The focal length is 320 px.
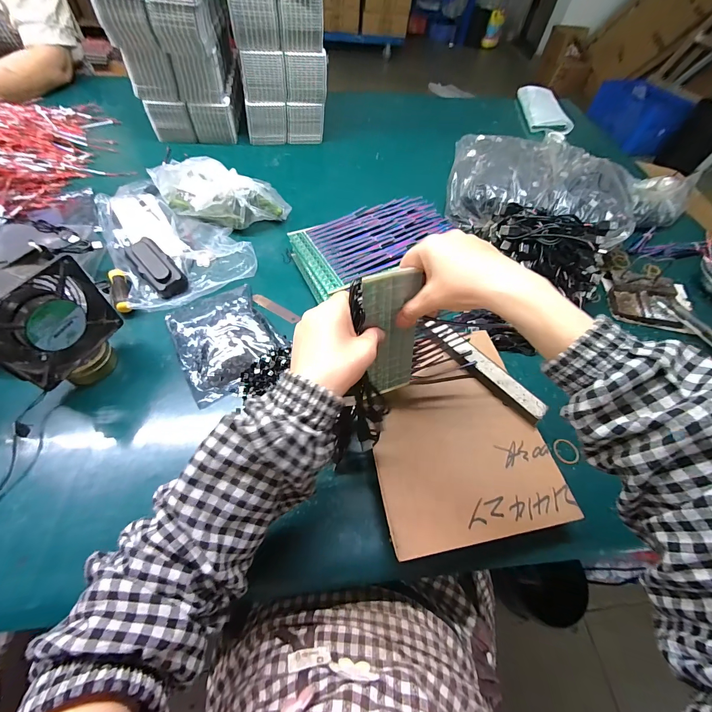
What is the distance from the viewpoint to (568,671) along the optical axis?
3.100ft

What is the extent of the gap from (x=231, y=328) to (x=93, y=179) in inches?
22.04

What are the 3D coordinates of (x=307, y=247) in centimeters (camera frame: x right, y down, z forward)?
(-8.5, -19.0, 55.7)

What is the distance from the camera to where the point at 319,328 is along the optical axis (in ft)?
0.906

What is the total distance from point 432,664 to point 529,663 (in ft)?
3.721

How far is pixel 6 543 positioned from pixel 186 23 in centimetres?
84.9

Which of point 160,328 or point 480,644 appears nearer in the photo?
point 480,644

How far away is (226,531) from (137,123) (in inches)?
45.99

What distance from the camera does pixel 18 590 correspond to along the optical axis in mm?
292

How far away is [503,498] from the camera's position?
13.78 inches

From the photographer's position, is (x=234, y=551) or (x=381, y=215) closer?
(x=234, y=551)

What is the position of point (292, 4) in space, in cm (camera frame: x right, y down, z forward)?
(-12.5, -69.5, 62.6)

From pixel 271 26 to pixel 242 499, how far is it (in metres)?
0.887

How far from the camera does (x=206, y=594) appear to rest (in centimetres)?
24.1

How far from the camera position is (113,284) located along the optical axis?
1.631 ft

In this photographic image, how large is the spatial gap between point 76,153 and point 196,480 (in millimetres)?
876

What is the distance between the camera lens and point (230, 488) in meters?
0.235

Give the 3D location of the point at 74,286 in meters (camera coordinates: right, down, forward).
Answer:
(-0.354, -0.088, 0.399)

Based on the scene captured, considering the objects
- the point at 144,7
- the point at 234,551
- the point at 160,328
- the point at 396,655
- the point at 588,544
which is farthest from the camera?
the point at 144,7

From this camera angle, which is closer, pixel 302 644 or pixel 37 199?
pixel 302 644

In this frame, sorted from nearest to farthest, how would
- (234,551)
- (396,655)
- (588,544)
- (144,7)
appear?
(234,551) → (396,655) → (588,544) → (144,7)

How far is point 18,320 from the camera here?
0.330 metres

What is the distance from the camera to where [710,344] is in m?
0.517
